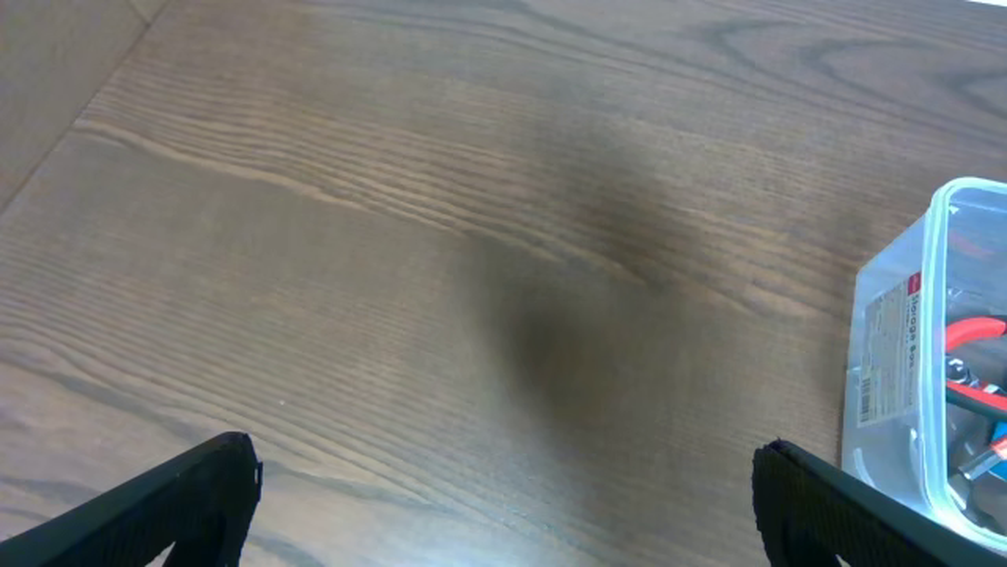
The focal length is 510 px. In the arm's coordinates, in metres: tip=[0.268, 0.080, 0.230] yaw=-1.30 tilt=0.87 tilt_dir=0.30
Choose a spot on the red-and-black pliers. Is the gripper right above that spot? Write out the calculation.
Red-and-black pliers: at (977, 396)
Where the gripper would land: (520, 495)
Error right in the picture: about 0.262 m
Error up in the picture: about 0.052 m
Picture right, in the arm's axes = (cos(yaw), sin(yaw)) = (cos(-1.30), sin(-1.30)) = (0.267, -0.964)
Picture up, in the arm's axes = (-sin(yaw), cos(yaw)) = (0.964, 0.267)
Move = error right * picture right + error up * picture up = 0.262 * (0.267, -0.964) + 0.052 * (0.964, 0.267) = (0.120, -0.239) m
Target = tip + move = (0.268, 0.080) + (0.120, -0.239) = (0.388, -0.159) m
Length of the move = sqrt(0.120^2 + (-0.239)^2) = 0.267 m
Lined up (within 0.02 m)? 0.267 >= 0.02, so no
